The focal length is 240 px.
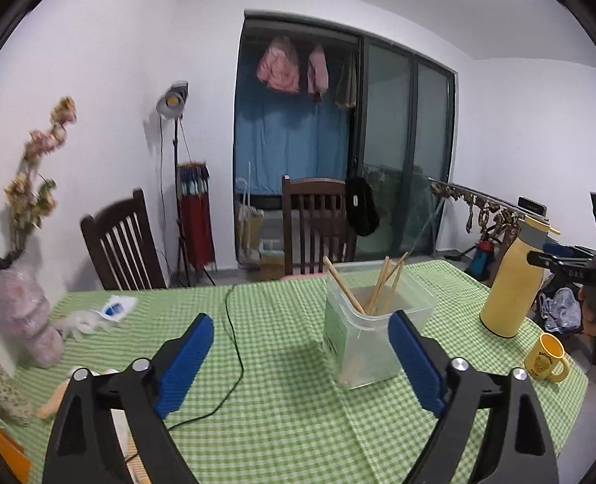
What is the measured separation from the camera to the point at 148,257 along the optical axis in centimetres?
86.5

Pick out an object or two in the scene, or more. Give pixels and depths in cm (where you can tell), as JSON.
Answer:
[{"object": "tall yellow jug", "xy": [511, 283]}, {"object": "small yellow mug", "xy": [545, 356]}, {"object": "desk", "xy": [294, 425], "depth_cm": 29.0}, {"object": "black cable", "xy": [233, 338]}]

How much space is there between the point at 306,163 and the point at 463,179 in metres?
2.075

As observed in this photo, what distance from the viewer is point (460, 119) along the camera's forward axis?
2081 mm

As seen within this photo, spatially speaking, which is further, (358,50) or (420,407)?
(358,50)

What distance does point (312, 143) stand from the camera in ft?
9.940

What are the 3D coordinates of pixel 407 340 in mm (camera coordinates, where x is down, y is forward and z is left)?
(45, 96, -51)

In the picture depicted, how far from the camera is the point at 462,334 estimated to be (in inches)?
18.25

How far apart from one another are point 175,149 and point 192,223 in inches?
20.87

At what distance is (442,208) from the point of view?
8.207 ft

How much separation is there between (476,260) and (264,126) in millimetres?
3039

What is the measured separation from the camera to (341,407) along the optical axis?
12.61 inches

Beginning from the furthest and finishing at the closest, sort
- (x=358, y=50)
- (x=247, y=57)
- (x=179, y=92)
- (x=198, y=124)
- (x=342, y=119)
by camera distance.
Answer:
1. (x=342, y=119)
2. (x=247, y=57)
3. (x=358, y=50)
4. (x=198, y=124)
5. (x=179, y=92)

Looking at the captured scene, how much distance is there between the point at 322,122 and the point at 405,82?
127.9 cm

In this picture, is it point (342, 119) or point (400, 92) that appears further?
point (342, 119)

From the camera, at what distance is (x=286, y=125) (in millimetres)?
2864

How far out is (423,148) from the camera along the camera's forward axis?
7.293 feet

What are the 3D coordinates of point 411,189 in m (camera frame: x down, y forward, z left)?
(-0.581, 2.404, -1.244)
